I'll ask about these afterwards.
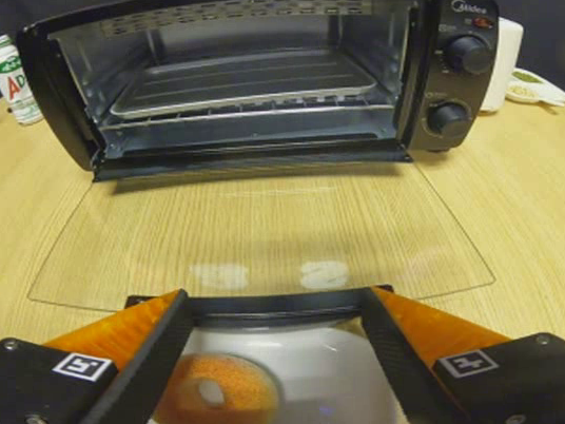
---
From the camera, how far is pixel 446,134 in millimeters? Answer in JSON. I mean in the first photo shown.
{"estimate_mm": 258}
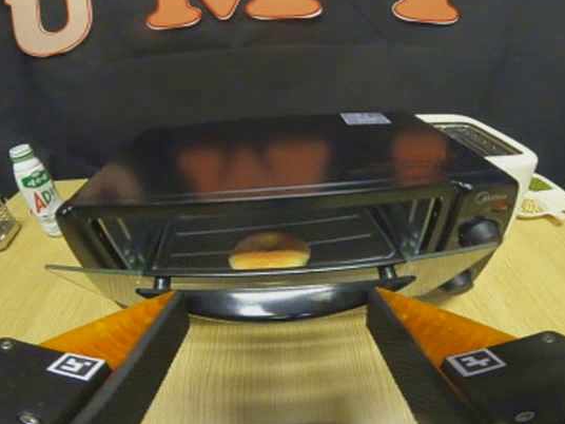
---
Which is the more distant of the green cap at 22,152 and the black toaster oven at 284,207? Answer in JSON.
{"estimate": "green cap"}
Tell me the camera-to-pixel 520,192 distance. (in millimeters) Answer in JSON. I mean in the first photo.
{"estimate_mm": 275}
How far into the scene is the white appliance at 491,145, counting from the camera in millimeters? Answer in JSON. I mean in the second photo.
{"estimate_mm": 421}
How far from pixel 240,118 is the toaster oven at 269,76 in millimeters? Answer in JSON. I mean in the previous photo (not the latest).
{"estimate_mm": 74}
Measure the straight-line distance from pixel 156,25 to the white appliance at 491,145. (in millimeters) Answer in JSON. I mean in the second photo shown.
{"estimate_mm": 758}
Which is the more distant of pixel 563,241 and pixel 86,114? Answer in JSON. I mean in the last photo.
{"estimate": "pixel 86,114"}
